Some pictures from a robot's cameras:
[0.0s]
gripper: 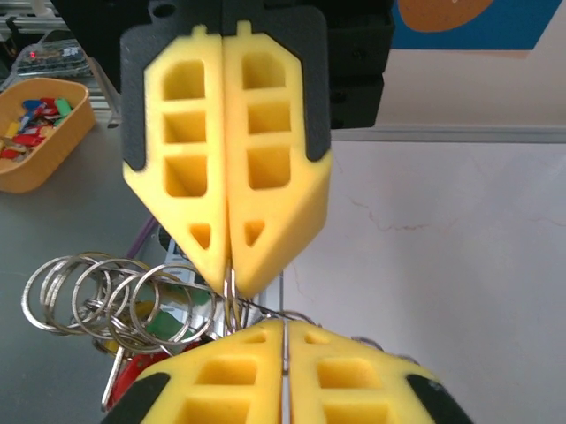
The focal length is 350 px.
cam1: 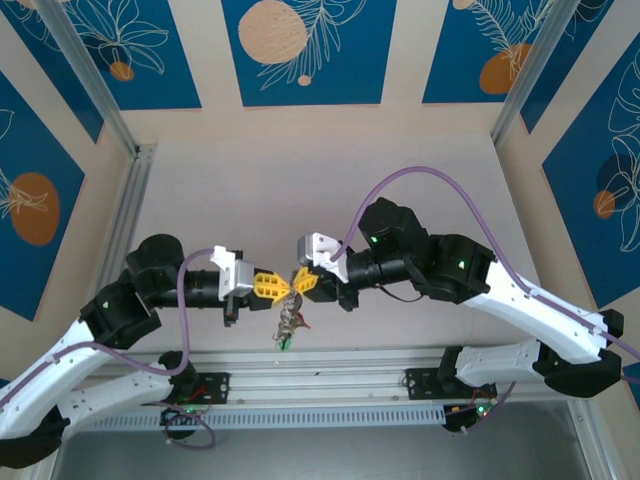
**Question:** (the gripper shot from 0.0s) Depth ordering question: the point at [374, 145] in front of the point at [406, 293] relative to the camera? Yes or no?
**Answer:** No.

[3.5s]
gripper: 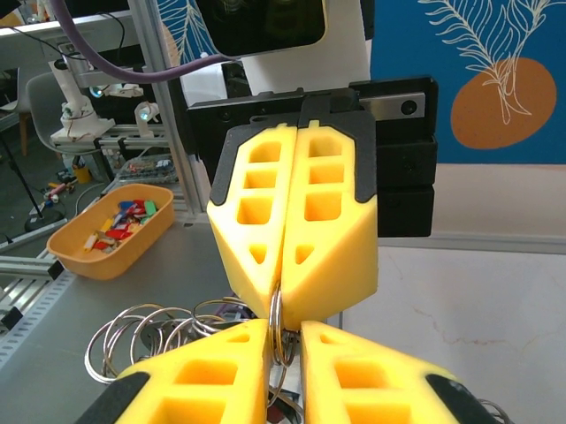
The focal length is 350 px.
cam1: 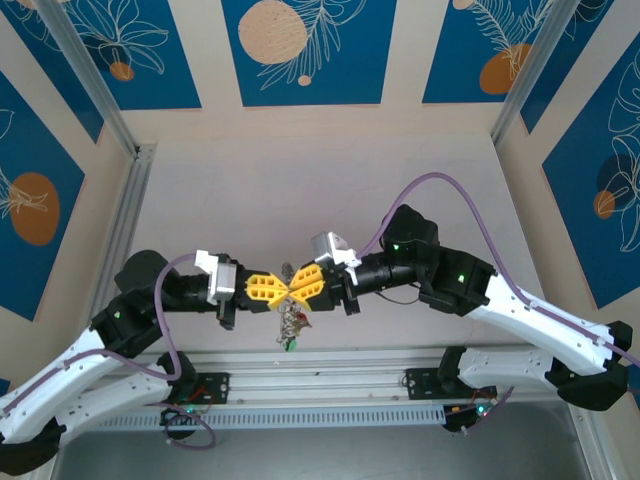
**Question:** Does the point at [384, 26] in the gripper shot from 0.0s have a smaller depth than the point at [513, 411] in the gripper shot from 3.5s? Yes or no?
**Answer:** Yes.

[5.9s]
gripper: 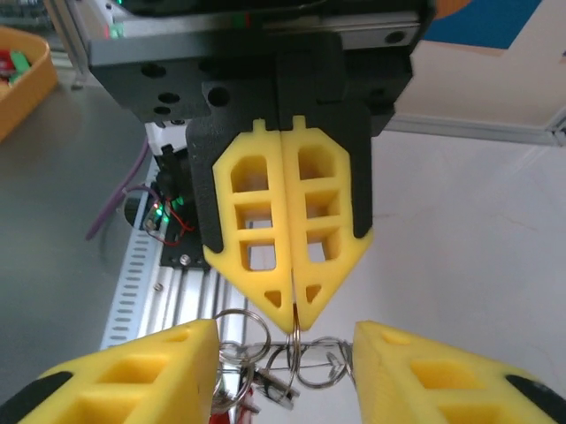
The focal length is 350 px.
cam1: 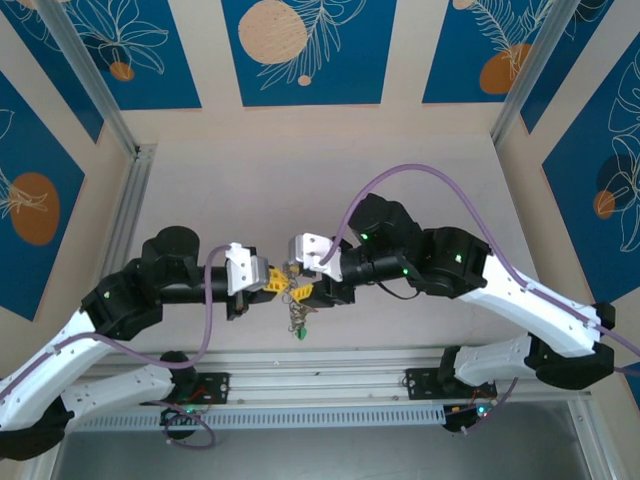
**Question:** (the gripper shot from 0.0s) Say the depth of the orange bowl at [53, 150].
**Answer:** Approximately 59 cm.

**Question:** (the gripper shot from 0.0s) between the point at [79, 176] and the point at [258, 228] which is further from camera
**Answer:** The point at [79, 176].

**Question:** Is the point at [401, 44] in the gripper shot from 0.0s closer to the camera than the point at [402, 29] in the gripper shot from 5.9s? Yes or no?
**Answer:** No.

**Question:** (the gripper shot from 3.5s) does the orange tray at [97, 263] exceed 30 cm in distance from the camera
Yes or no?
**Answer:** Yes.

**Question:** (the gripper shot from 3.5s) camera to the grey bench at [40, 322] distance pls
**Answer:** Approximately 59 cm.

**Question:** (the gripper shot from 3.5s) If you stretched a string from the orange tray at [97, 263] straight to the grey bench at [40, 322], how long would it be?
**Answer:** Approximately 13 cm.

